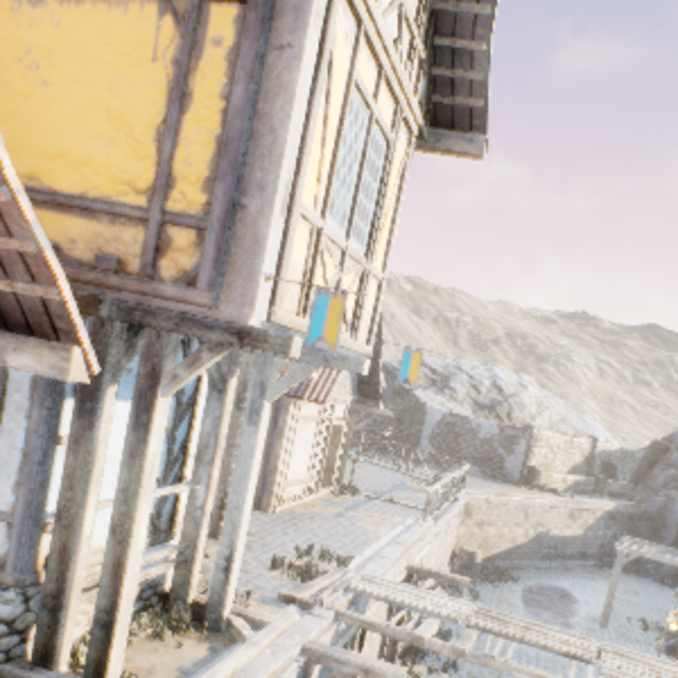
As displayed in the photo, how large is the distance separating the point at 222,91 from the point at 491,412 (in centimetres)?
4012

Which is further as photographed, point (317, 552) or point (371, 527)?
point (371, 527)

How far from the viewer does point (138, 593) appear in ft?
29.9

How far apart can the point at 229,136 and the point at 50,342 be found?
86.4 inches

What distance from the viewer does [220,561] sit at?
9.38 meters

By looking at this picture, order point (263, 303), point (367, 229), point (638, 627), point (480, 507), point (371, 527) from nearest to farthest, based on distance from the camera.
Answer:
point (263, 303)
point (367, 229)
point (371, 527)
point (638, 627)
point (480, 507)

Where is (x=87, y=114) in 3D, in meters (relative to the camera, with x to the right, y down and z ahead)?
(-2.10, -1.83, 6.59)

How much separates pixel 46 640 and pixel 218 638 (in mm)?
2681

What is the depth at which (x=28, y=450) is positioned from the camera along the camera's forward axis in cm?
708

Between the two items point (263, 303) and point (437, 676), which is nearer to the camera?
point (263, 303)

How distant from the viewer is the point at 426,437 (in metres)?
38.2

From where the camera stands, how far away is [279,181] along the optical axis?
6.08 metres

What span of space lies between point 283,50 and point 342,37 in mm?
918

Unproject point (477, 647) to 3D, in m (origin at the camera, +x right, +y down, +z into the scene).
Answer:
(4.09, 9.09, 19.92)

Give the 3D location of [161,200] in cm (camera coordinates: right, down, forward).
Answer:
(-144, -108, 627)

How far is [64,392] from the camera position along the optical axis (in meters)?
7.22

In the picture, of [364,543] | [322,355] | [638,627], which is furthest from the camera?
[638,627]

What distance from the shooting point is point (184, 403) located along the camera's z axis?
31.6 ft

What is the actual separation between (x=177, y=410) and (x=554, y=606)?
21691 mm

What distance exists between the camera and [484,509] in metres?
29.8

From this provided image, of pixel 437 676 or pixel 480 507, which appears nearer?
pixel 437 676

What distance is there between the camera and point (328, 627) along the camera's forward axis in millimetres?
10246

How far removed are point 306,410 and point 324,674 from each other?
889 cm
